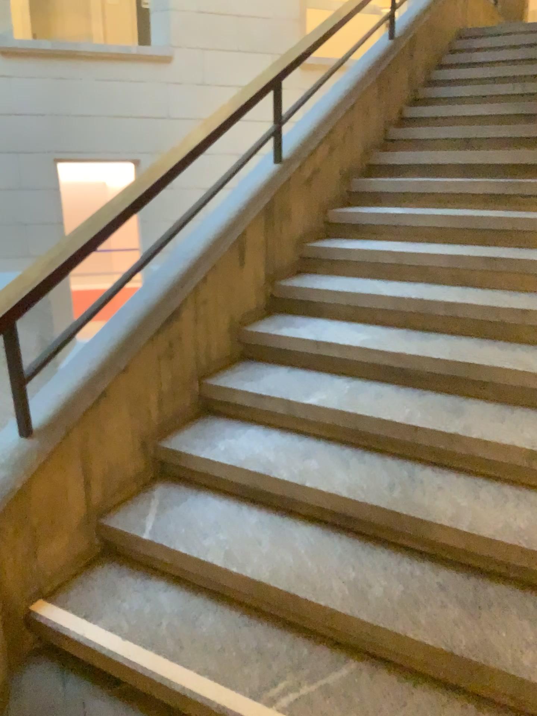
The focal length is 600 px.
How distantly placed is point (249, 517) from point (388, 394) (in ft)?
2.34

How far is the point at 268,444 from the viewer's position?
2.30 metres

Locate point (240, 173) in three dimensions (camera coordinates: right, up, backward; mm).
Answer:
(-125, 822, -2799)

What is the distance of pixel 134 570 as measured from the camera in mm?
2049

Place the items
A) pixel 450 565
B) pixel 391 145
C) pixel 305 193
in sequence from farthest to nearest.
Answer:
pixel 391 145
pixel 305 193
pixel 450 565

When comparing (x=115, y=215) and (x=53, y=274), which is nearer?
(x=53, y=274)

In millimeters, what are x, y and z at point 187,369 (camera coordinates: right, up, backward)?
(-328, -78, -2469)

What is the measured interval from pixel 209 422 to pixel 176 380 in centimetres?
23

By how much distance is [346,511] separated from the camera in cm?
196

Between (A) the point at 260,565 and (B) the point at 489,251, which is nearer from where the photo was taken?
(A) the point at 260,565

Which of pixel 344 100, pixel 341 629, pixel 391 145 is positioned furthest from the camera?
pixel 391 145

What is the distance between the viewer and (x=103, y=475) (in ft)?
6.90

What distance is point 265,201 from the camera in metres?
2.90

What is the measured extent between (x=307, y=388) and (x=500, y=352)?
76 centimetres

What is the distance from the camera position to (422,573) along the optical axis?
1.80 m

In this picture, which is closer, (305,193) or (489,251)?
(489,251)

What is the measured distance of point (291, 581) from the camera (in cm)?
178

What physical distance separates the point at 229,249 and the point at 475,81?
307 centimetres

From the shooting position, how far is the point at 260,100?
284 cm

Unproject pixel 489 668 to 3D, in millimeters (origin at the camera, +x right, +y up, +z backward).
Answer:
(546, -782, -1479)

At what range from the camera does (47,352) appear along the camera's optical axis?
209cm

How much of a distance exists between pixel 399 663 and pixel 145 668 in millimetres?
696

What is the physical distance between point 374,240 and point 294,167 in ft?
1.86
